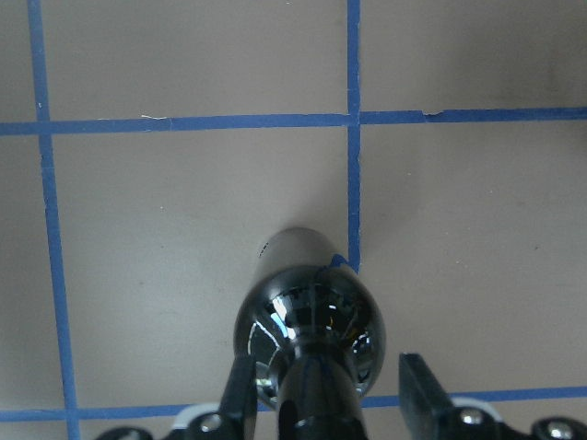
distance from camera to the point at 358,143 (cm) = 33.7
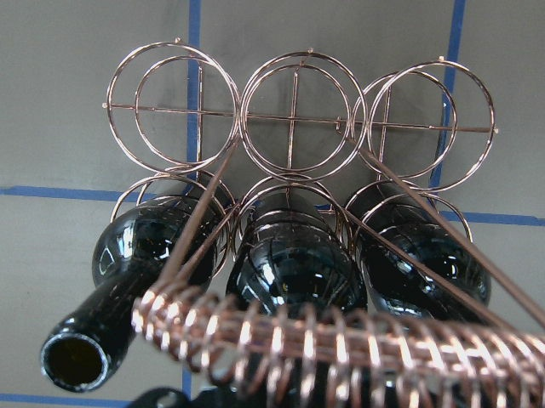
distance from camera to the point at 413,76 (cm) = 36.6
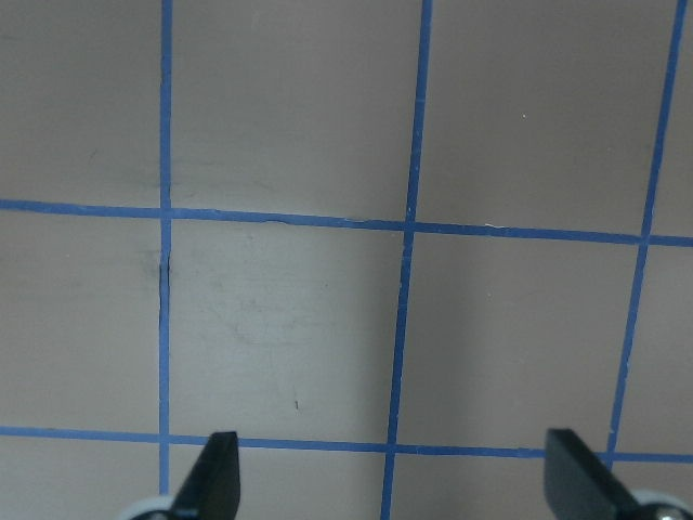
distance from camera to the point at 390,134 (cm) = 48.4
